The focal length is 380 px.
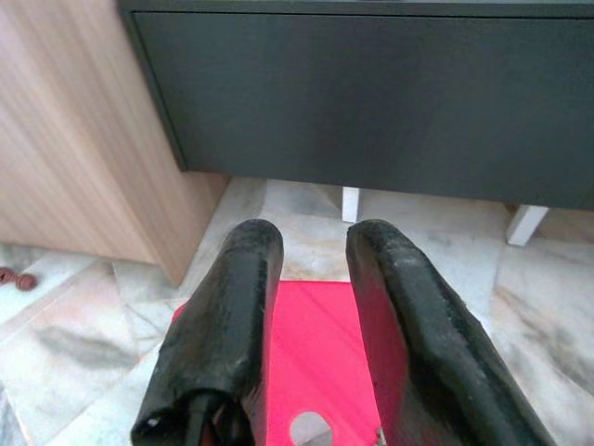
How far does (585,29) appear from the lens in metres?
0.451

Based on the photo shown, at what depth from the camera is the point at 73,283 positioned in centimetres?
88.8

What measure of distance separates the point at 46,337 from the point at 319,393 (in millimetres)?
762

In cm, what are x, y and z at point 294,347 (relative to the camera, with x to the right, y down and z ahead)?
(0.1, 10.8, 31.3)

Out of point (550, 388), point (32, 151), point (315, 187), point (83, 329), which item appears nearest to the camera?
point (32, 151)

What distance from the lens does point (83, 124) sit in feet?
1.746

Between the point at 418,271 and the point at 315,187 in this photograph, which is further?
the point at 315,187

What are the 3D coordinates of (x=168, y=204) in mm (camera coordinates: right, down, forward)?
(-257, -27, 772)

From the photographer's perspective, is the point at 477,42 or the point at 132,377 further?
the point at 132,377

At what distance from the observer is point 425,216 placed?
3.140 feet

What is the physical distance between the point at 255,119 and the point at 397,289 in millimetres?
619

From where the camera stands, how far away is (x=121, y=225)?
0.700m

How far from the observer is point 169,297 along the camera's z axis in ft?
2.777

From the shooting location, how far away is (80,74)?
514 mm

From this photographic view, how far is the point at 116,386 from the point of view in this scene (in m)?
0.726

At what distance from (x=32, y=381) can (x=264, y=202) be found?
640 millimetres

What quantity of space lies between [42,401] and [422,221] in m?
0.909

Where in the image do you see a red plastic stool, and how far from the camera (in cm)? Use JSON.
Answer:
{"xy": [316, 335], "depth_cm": 31.8}
